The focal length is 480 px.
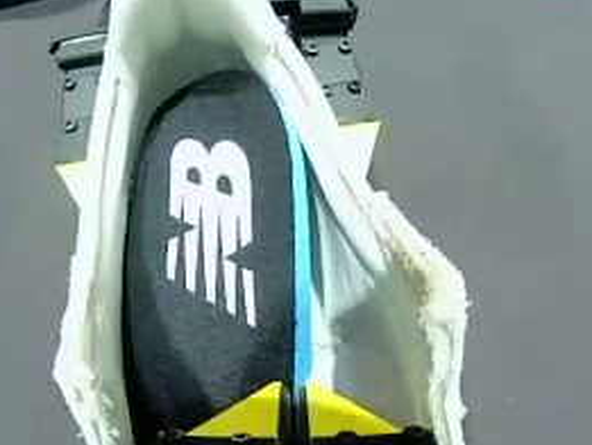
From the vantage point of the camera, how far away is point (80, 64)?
180 mm

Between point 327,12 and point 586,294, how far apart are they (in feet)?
0.559

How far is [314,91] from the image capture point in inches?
4.79

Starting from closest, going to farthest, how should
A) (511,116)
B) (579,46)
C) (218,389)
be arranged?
(218,389) → (511,116) → (579,46)

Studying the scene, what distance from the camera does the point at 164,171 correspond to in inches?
5.43

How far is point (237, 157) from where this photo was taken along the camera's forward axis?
0.136 meters

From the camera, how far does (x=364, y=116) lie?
177mm

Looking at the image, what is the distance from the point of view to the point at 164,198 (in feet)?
0.445

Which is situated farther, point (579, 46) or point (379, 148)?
point (579, 46)

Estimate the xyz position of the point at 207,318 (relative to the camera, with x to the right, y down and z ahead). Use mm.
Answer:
(-24, 26, 125)

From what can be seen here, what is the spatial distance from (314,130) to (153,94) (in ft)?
0.179

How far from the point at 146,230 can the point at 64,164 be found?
2.17 inches

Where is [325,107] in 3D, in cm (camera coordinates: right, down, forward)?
(0.8, -3.0, 12.2)

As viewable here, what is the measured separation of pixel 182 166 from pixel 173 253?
0.026 m

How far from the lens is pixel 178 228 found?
133 millimetres

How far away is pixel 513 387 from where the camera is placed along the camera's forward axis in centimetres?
17.4

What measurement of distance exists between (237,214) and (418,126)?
139mm

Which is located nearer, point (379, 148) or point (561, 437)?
point (561, 437)

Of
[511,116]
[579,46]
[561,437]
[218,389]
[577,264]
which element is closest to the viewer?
[218,389]

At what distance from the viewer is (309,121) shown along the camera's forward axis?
121mm

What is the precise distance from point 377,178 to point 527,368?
11.0 centimetres

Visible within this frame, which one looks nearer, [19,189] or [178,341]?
[178,341]

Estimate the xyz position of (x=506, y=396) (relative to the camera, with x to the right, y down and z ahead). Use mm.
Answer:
(85, 70, 173)
